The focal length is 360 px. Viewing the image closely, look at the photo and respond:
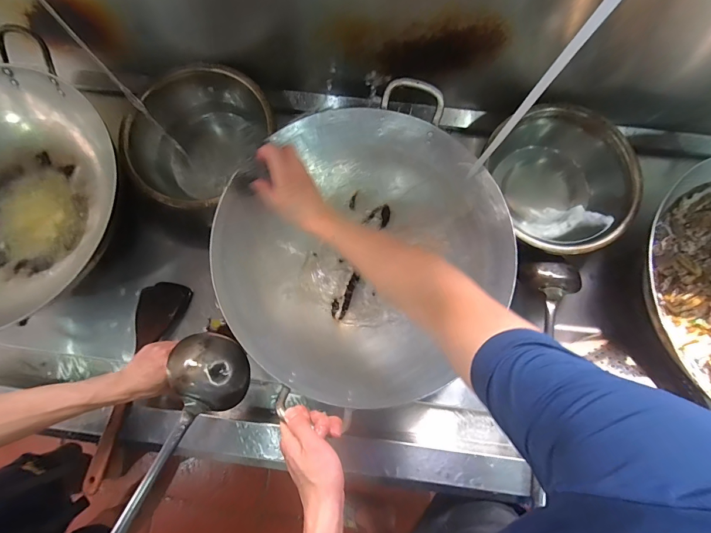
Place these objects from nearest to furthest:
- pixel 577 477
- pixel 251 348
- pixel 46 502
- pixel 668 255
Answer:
1. pixel 577 477
2. pixel 251 348
3. pixel 668 255
4. pixel 46 502

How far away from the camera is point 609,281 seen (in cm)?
73.3

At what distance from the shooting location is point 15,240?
71.3 centimetres

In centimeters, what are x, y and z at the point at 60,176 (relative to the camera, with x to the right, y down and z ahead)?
(-60.9, -18.7, 74.1)

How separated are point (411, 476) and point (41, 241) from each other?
0.837m

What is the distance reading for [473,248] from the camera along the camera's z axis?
671 mm

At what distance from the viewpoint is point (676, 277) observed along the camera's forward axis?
2.088 ft

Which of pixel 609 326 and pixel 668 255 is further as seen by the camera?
pixel 609 326

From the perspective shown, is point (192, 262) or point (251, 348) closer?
point (251, 348)

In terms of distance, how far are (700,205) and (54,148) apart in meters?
1.259

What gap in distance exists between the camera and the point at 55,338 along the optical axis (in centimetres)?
75.4

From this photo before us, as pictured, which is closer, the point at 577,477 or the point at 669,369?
the point at 577,477

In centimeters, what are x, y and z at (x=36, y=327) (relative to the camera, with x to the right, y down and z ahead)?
(-66.1, 12.7, 74.2)

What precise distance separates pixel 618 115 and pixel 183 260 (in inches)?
55.53

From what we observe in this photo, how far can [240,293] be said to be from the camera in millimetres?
587

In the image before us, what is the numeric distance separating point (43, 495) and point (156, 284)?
476 mm

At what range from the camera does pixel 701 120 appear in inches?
42.04

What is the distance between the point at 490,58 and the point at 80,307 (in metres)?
0.902

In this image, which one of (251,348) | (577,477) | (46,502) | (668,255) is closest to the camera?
(577,477)

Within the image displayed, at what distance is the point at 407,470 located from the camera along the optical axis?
2.062 ft

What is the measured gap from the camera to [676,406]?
21.1 cm

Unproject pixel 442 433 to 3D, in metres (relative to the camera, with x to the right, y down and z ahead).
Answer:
(0.184, 0.352, 0.759)

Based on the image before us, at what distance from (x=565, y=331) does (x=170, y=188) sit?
0.853 meters
